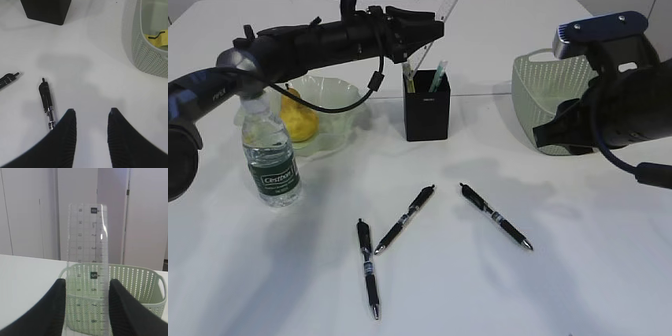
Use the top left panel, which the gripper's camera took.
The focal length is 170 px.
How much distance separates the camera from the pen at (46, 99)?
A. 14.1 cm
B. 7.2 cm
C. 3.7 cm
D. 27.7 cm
D. 27.7 cm
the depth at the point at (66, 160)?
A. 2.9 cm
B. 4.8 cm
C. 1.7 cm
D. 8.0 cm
D. 8.0 cm
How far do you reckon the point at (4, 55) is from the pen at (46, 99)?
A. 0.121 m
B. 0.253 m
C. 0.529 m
A. 0.121 m
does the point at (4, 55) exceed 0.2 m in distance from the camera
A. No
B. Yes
B. Yes
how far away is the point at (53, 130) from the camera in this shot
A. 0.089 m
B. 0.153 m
A. 0.089 m
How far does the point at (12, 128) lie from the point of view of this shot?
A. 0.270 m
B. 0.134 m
A. 0.270 m
